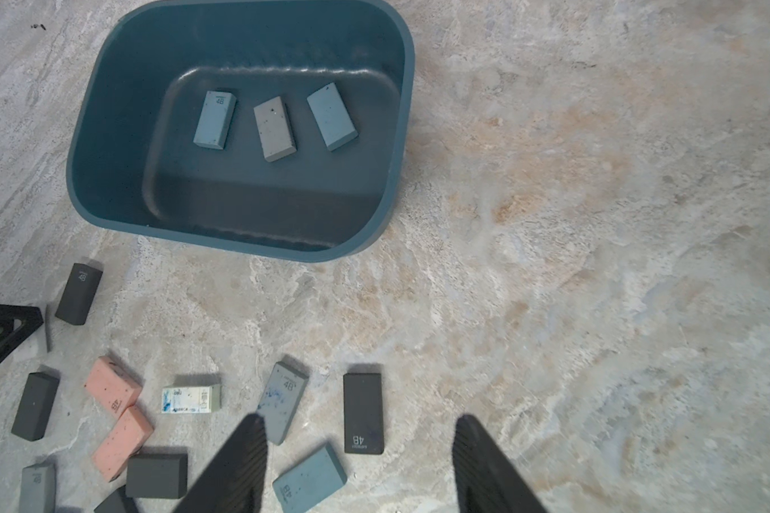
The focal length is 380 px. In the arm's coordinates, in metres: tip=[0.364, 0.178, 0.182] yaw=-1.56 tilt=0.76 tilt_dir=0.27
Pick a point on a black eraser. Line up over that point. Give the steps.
Black eraser: pixel (362, 385)
Where the gripper would land: (425, 372)
Offset right in the picture: about -0.041 m
Offset up in the picture: about -0.009 m
Picture right, in the arm's axes = (cos(yaw), sin(yaw)) = (cos(-1.56), sin(-1.56)) = (0.011, -1.000)
Picture up, in the arm's axes = (-sin(yaw), cos(yaw)) = (1.000, 0.011)
Move = offset right * picture right + offset up * picture up = -0.041 * (0.011, -1.000) + (-0.009) * (1.000, 0.011) = (-0.009, 0.041) m
New position = tip + move = (0.364, 0.178) + (-0.009, 0.041) = (0.355, 0.219) m
Length of the move = sqrt((-0.009)^2 + 0.041^2) = 0.042 m
Lined up before the move (within 0.02 m)? 0.042 >= 0.02, so no
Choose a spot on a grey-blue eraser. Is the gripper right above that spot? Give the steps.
Grey-blue eraser: pixel (313, 479)
Where the gripper would land: (425, 372)
Offset right in the picture: about -0.073 m
Offset up in the picture: about -0.062 m
Picture right, in the arm's axes = (cos(yaw), sin(yaw)) = (cos(-1.56), sin(-1.56)) = (0.011, -1.000)
Picture up, in the arm's axes = (-sin(yaw), cos(yaw)) = (1.000, 0.011)
Move = offset right * picture right + offset up * picture up = -0.073 * (0.011, -1.000) + (-0.062) * (1.000, 0.011) = (-0.063, 0.072) m
New position = tip + move = (0.364, 0.178) + (-0.063, 0.072) = (0.301, 0.250) m
Length of the move = sqrt((-0.063)^2 + 0.072^2) = 0.096 m
Lined up (within 0.02 m)? 0.096 >= 0.02, so no
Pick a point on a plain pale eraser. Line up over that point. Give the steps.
Plain pale eraser: pixel (132, 430)
Where the gripper would land: (425, 372)
Offset right in the picture: about -0.215 m
Offset up in the picture: about -0.044 m
Picture right, in the arm's axes = (cos(yaw), sin(yaw)) = (cos(-1.56), sin(-1.56)) = (0.011, -1.000)
Picture up, in the arm's axes = (-sin(yaw), cos(yaw)) = (1.000, 0.011)
Move = offset right * picture right + offset up * picture up = -0.215 * (0.011, -1.000) + (-0.044) * (1.000, 0.011) = (-0.046, 0.215) m
New position = tip + move = (0.364, 0.178) + (-0.046, 0.215) = (0.318, 0.393) m
Length of the move = sqrt((-0.046)^2 + 0.215^2) = 0.220 m
Lined up before the move (within 0.02 m)? 0.220 >= 0.02, so no
